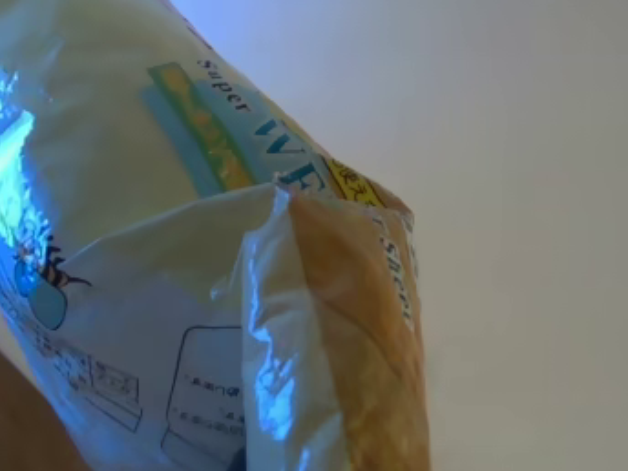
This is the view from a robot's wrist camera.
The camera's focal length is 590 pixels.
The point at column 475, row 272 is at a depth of 26.3 cm.
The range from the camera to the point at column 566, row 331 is 29.2 cm.
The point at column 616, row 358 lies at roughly 30.8 cm from the camera.
